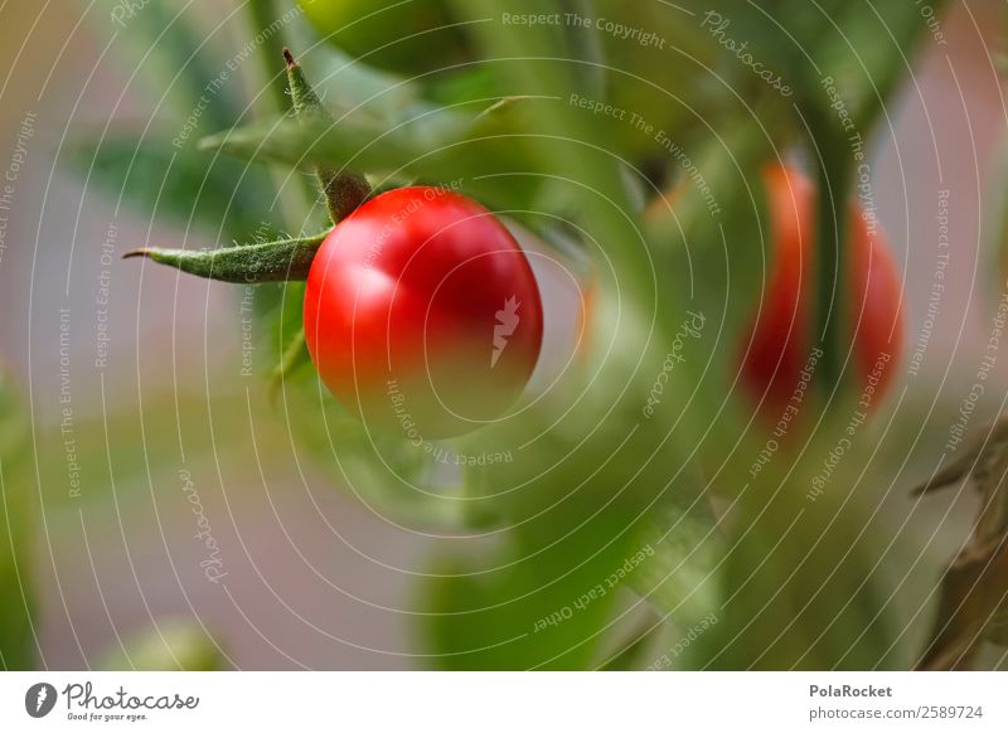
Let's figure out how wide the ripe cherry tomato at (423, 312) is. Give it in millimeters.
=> Around 26 mm across.
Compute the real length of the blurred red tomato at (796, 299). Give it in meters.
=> About 0.027 m.
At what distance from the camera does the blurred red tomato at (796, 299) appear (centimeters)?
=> The depth is 16.4 cm.
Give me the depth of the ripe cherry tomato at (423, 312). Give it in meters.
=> It's 0.156 m away.
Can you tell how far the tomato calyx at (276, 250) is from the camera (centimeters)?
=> Looks like 15.5 cm.
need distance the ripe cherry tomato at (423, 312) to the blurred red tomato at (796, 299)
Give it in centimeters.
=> Roughly 4.1 cm in a straight line.
